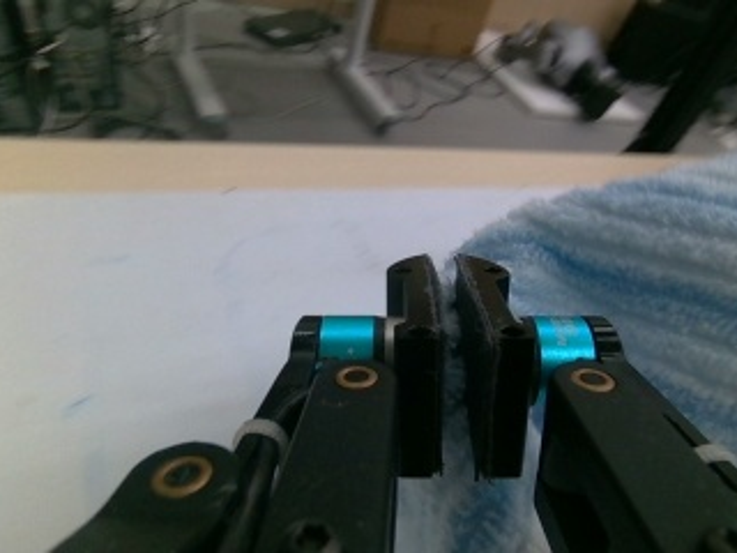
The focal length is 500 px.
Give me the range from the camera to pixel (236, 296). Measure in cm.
22.1 centimetres
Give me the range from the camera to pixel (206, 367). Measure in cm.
19.3 centimetres
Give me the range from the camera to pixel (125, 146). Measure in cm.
28.2 centimetres
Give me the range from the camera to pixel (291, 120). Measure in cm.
159.8 centimetres
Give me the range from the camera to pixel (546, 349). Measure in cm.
8.1 centimetres
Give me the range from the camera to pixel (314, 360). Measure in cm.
8.4 centimetres
